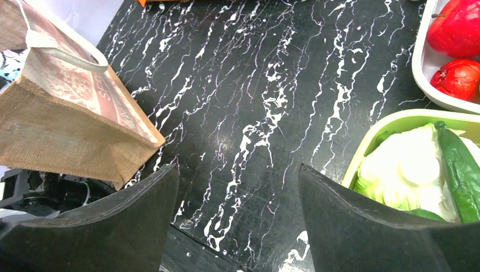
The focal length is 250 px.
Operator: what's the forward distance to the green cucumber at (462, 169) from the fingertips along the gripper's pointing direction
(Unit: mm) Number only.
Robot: 30
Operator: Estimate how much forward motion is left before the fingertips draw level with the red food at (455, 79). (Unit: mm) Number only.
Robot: 164
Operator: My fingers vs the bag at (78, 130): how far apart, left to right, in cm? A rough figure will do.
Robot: left 25
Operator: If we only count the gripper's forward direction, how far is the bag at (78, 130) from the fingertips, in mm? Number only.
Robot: 181
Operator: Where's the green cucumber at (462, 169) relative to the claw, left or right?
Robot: right
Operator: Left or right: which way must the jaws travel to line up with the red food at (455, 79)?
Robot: right
